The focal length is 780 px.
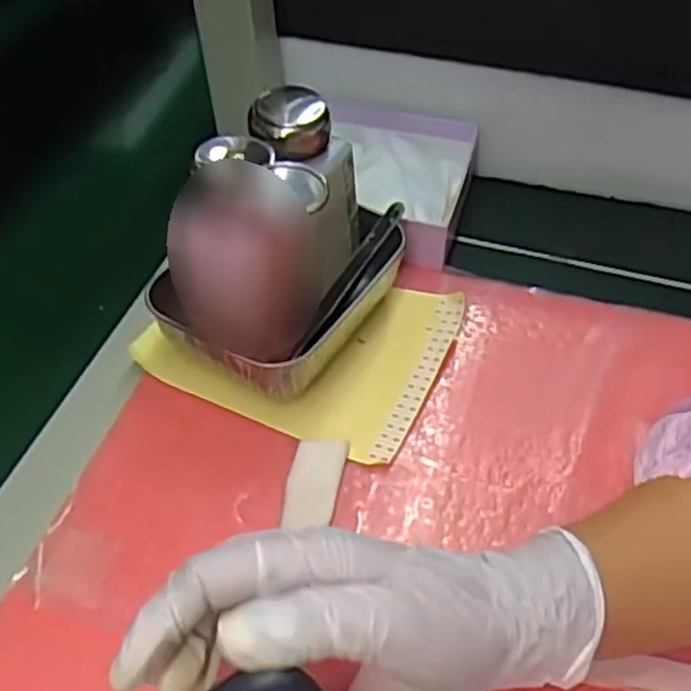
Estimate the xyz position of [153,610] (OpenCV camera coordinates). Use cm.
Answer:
(-6.3, 8.7, 25.2)

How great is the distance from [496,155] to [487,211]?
0.049 meters

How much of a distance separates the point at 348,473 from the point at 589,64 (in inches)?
11.39

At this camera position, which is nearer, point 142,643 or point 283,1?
point 142,643

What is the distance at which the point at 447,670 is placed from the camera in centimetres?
24.0

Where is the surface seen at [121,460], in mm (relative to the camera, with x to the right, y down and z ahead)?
(-116, 60, 405)

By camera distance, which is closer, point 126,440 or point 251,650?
point 251,650

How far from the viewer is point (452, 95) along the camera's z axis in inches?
20.35

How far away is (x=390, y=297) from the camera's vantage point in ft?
1.560

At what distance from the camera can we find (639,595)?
303mm

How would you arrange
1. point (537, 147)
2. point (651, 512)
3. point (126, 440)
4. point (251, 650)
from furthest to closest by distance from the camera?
1. point (537, 147)
2. point (126, 440)
3. point (651, 512)
4. point (251, 650)

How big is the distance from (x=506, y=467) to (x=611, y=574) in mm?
96

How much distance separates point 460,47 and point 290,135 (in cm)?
18.1

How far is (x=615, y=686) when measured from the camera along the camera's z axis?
321mm

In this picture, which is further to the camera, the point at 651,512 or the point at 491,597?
the point at 651,512

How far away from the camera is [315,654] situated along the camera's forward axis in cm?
22.2

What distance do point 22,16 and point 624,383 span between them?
0.631 meters

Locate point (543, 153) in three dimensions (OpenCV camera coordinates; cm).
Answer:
(13.6, -13.2, 53.4)

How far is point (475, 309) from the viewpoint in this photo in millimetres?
468

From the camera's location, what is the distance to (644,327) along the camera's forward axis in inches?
18.03

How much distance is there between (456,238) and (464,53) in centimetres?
11.6

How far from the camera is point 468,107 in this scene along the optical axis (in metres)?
0.523

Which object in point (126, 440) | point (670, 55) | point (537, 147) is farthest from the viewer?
point (537, 147)
